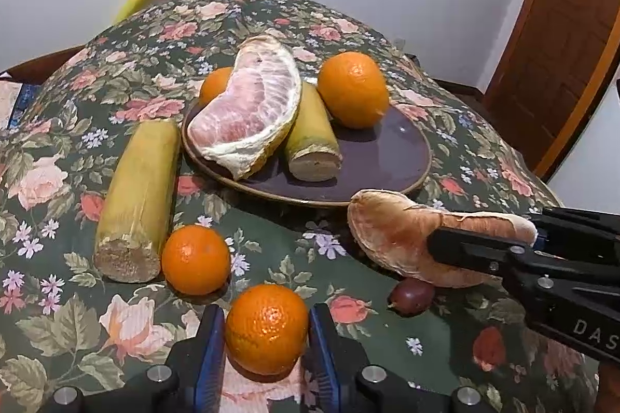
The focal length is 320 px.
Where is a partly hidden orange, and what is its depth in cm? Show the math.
Location: (196, 255)
Edges: (195, 224), (195, 296)
Size in pixels = 296 - 224 = 72 px
Physical size ~ 3.3 cm
Distance = focal length * physical size / size in pixels = 320 * 3.3 / 72 = 14.7 cm
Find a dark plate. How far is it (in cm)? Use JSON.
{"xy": [390, 156], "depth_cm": 23.1}
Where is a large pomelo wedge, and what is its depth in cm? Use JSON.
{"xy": [243, 126], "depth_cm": 17.9}
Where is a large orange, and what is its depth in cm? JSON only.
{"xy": [266, 325], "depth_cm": 10.9}
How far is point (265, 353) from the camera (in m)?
0.11
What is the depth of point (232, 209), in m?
0.19
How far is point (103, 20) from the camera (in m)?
1.01
